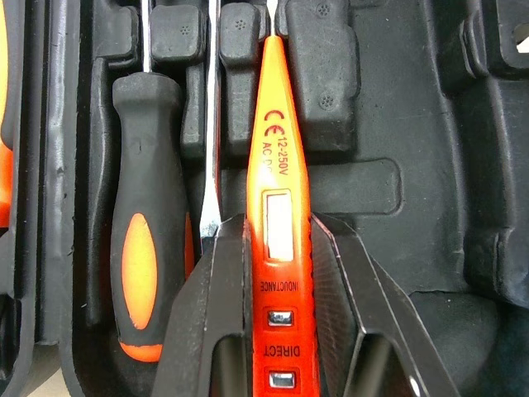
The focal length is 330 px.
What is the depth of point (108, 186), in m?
0.103
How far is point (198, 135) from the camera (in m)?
0.102
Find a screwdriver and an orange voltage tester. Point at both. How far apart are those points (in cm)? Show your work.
Screwdriver: pixel (145, 273), depth ~ 9.1 cm
Orange voltage tester: pixel (276, 158), depth ~ 9.4 cm
Gap across the image ~ 4.9 cm
Depth gap = 9.4 - 9.1 = 0.3 cm
Distance = sqrt(gap across the image**2 + depth gap**2) = sqrt(4.9**2 + 0.3**2) = 4.9 cm
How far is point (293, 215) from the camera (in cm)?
9.1
